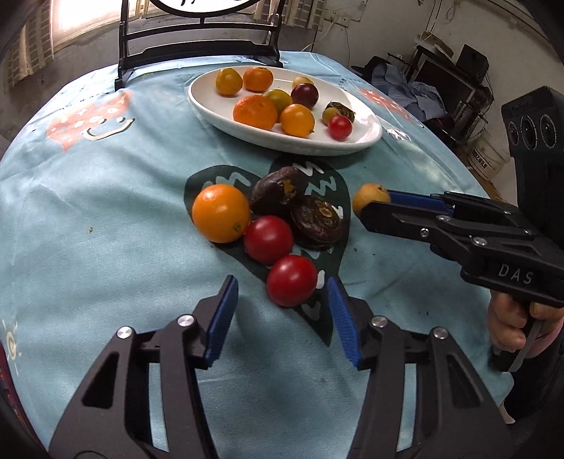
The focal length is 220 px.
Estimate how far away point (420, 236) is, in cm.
9.9
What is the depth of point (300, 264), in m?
0.12
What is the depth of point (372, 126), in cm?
25.4
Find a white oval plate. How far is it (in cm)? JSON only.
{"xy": [365, 129], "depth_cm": 26.3}
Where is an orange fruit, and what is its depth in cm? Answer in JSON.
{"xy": [220, 209], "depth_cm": 12.4}
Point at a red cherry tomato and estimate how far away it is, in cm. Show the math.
Position in the image: (292, 278)
Opposite edges: (274, 302), (308, 259)
Size in pixels = √((308 − 274)² + (302 − 259)²) = 55 px
True size ≈ 3.1 cm
Depth = focal length × true size ÷ size in pixels = 220 × 3.1 ÷ 55 = 12.4 cm
